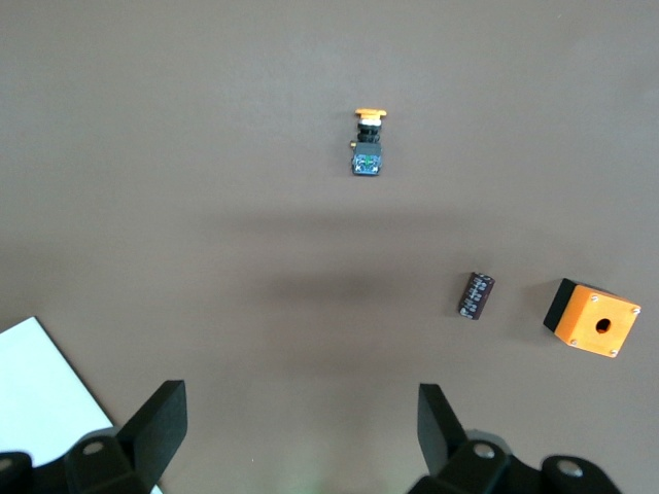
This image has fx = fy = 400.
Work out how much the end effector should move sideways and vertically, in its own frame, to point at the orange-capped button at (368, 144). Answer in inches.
Shift 2 in to the right and 6 in up.
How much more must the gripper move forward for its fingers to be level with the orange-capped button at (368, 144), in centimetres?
It's 35 cm.
